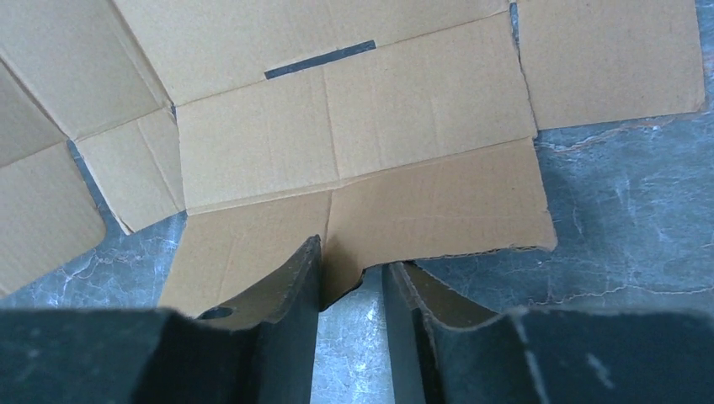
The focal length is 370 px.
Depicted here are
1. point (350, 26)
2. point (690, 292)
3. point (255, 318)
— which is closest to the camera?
point (255, 318)

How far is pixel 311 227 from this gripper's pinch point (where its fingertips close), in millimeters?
25

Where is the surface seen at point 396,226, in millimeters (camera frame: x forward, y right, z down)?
(142, 16, 9)

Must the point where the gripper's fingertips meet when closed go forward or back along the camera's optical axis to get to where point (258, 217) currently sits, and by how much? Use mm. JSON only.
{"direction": "forward", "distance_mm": 30}

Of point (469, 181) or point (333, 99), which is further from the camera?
point (333, 99)

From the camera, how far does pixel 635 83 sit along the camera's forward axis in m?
0.13

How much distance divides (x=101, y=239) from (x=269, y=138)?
0.552 ft

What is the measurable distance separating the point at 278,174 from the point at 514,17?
12.6 centimetres

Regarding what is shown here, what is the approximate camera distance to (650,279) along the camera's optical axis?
122 mm

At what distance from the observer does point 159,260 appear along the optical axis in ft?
0.76

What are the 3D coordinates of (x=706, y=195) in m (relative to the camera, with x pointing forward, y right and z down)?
(0.119, 0.115, -0.003)

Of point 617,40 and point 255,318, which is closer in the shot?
point 255,318

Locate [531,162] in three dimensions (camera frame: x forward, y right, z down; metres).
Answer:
(0.140, 0.068, -0.016)

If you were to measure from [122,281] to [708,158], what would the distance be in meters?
0.31

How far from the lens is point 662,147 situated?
12.6 cm

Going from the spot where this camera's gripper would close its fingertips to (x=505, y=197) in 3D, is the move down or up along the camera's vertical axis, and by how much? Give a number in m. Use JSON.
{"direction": "up", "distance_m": 0.019}

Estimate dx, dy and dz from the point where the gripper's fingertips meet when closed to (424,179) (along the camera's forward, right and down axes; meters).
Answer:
(0.004, 0.031, -0.027)

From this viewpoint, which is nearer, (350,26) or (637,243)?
(637,243)

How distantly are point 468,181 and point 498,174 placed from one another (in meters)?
0.01

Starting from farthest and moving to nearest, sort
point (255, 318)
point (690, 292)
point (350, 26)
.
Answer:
point (350, 26), point (690, 292), point (255, 318)

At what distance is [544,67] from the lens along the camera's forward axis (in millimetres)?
145

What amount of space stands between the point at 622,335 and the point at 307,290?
0.07 metres

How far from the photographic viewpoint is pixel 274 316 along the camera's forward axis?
0.07m

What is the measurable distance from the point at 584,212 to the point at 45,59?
25.4cm

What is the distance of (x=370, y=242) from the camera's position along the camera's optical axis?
14.3cm

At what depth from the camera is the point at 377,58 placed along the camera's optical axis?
169 mm

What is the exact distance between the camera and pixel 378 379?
0.517 ft
